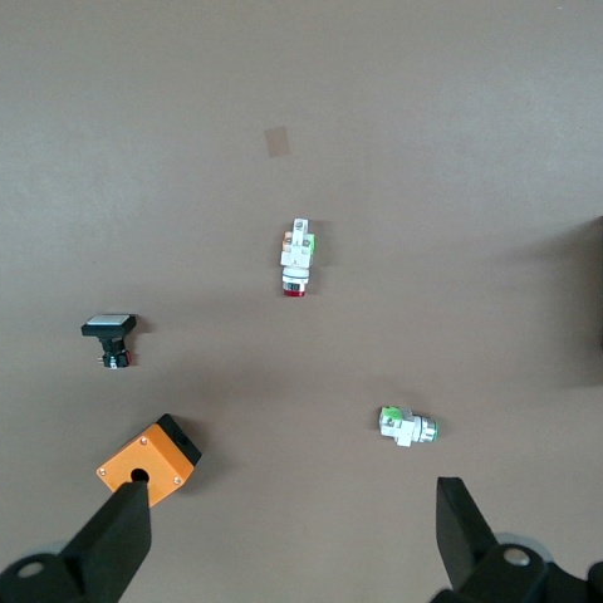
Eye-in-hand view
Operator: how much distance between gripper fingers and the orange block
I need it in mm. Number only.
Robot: 419
